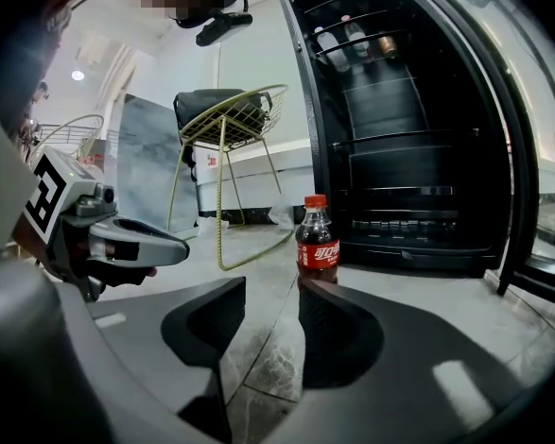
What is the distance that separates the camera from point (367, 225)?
0.368 meters

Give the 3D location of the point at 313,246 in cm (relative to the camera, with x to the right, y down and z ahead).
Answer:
(4.7, 3.2, 18.3)

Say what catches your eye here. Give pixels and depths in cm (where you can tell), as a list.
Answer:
- fridge (418, 114)
- bottle (318, 236): 18.4 cm

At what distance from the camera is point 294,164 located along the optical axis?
0.696m

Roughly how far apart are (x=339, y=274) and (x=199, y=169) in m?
1.069

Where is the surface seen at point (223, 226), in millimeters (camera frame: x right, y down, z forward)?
(-248, 22, 636)

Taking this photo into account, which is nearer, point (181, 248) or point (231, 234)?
point (181, 248)

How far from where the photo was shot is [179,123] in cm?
42.3

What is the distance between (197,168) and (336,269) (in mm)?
1100

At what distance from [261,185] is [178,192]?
53.6cm

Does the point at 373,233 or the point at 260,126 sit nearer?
the point at 373,233

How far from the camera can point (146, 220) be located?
23.55 inches

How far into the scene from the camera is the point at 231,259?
0.402 metres

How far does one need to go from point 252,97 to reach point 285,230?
1.922 ft

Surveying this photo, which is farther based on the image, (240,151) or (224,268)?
(240,151)

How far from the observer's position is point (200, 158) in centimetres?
91.7

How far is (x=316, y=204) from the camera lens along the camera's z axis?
0.189 m

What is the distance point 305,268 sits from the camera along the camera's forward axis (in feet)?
0.638
